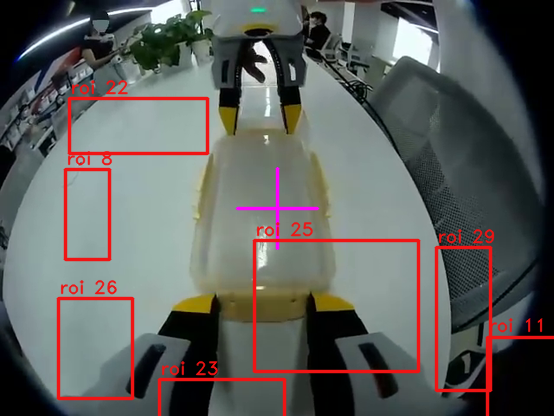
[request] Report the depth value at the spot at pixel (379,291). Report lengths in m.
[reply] The depth is 0.125 metres.
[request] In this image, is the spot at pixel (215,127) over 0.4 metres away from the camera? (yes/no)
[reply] No.
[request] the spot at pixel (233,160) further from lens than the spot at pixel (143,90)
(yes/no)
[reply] No.
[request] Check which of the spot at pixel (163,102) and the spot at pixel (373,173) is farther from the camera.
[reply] The spot at pixel (163,102) is farther.
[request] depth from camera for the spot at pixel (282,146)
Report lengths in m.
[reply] I'd estimate 0.195 metres.
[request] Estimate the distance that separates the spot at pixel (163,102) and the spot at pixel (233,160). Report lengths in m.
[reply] My estimate is 0.334 metres.
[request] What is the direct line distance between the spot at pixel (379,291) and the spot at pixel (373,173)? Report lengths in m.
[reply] Close to 0.137 metres.
